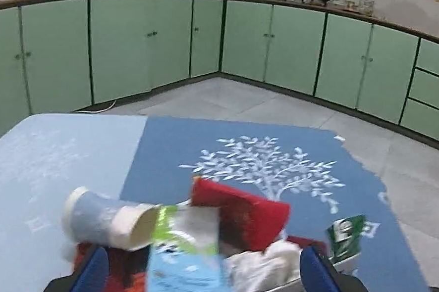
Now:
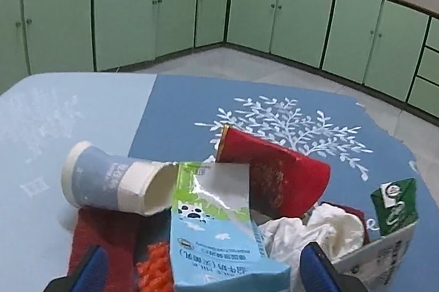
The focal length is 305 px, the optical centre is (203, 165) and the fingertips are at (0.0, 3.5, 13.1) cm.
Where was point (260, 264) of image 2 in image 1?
[217, 290]
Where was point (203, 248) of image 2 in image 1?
[175, 277]
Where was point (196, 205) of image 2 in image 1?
[172, 242]
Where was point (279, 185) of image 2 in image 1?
[244, 224]
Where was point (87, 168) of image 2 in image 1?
[84, 211]
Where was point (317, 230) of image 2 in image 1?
[267, 263]
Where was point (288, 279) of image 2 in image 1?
out of view
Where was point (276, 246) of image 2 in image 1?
[236, 275]
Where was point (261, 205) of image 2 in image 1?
[233, 239]
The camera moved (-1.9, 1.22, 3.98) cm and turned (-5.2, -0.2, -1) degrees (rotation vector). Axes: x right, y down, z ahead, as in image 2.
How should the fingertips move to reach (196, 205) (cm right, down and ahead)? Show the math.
Match in image 1: (172, 242)
Lens distortion: too large to triangulate
Depth by eye: about 18.2 cm
Right of the camera = (x - centre x) * depth / focal length = (196 - 203) * 18.2 / 305 = -0.4 cm
Down from the camera = (y - centre y) * depth / focal length = (205 - 165) * 18.2 / 305 = 2.4 cm
Offset = (right, down, depth) - fingertips = (-0.4, 2.4, 18.2) - (0.0, 3.5, 13.1) = (-0.4, -1.1, 5.1) cm
Would the fingertips close on that exact spot? no
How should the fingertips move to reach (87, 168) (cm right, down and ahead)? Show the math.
Match in image 1: (84, 211)
Lens distortion: too large to triangulate
Depth by eye: about 19.3 cm
Right of the camera: about -7.8 cm
Down from the camera: about 0.2 cm
Offset = (right, down, depth) - fingertips = (-7.8, 0.2, 19.3) - (0.0, 3.5, 13.1) = (-7.8, -3.3, 6.2) cm
Would the fingertips close on that exact spot? no
